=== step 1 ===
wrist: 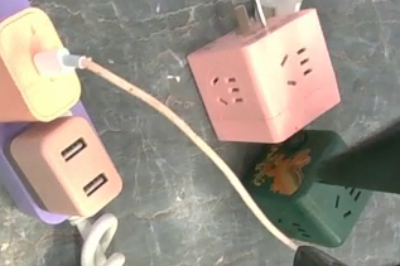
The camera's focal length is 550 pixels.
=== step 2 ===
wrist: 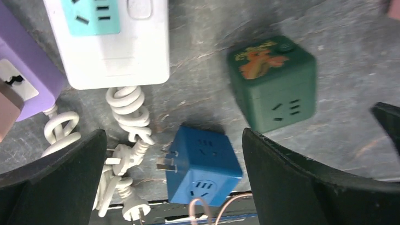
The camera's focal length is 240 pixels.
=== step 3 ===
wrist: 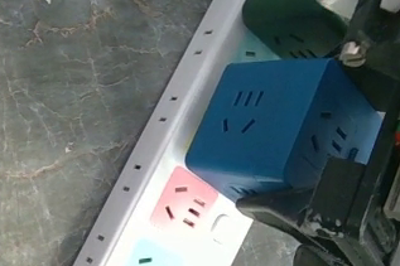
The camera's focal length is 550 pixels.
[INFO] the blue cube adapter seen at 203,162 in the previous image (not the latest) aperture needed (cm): 8
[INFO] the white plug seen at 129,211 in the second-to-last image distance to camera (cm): 28
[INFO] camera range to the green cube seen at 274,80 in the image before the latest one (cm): 17
